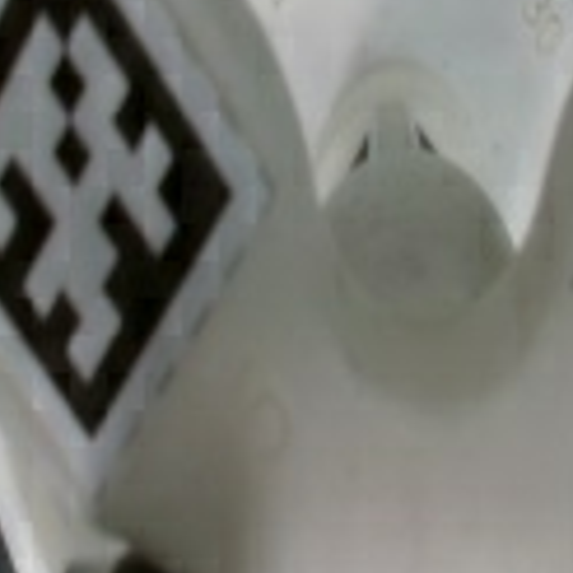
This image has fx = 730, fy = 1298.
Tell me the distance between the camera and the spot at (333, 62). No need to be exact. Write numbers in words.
Seventeen centimetres
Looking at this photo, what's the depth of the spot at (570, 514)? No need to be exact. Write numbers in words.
Six centimetres
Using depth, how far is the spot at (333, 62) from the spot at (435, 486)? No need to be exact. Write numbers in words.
Twelve centimetres
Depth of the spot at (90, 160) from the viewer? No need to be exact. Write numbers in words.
Five centimetres
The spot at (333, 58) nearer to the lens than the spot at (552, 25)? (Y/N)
N
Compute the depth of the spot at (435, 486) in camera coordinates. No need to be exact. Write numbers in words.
Six centimetres
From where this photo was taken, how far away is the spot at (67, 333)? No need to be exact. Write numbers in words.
Six centimetres
